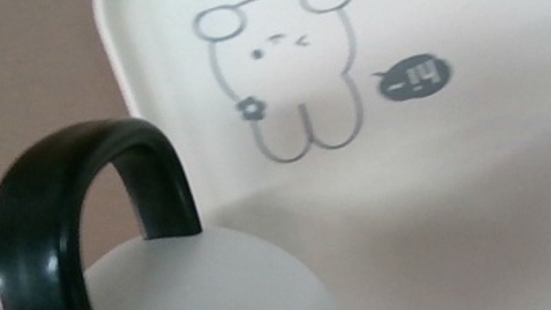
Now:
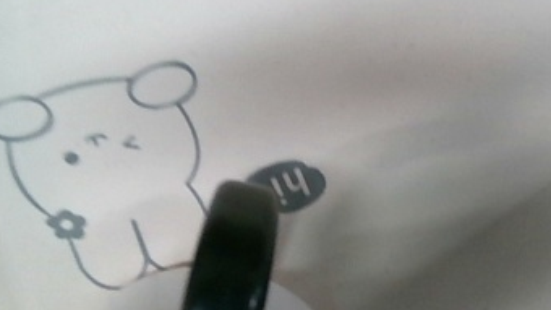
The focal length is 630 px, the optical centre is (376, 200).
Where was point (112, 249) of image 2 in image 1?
[285, 129]
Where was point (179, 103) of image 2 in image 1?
[339, 8]
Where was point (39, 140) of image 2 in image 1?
[235, 40]
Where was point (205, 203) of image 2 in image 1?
[358, 90]
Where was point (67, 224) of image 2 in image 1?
[252, 108]
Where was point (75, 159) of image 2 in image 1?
[260, 55]
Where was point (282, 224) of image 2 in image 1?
[416, 108]
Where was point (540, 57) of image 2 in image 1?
out of view
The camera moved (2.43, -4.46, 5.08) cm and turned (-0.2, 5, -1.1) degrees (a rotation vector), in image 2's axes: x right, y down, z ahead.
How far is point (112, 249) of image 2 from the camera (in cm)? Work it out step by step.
In image 1: (285, 129)
Lens distortion: small
Without the rotation = (285, 129) rotated by (0.2, -5, 1.1) degrees = (229, 123)
Parallax in y = 123 - 249 = -126 px
Pixels from centre = 123 - 200 = -77 px
Depth = (focal length × move down - pixels from centre × move ahead) / parallax = (630 × (-4.46) - (-77) × 5.08) / (-126) = (-2809.8 - (-391.16)) / (-126) = -2418.64 / (-126) = 19.2 cm
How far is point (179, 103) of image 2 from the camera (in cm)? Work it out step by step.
In image 1: (339, 8)
Lens distortion: small
Without the rotation = (339, 8) rotated by (0.2, -5, 1.1) degrees = (287, 3)
Parallax in x = 287 - 179 = 108 px
Pixels from centre = 287 - 376 = -89 px
Depth = (focal length × move right - pixels from centre × move ahead) / parallax = (630 × 2.43 - (-89) × 5.08) / 108 = (1530.9 - (-452.12)) / 108 = 1983.02 / 108 = 18.4 cm
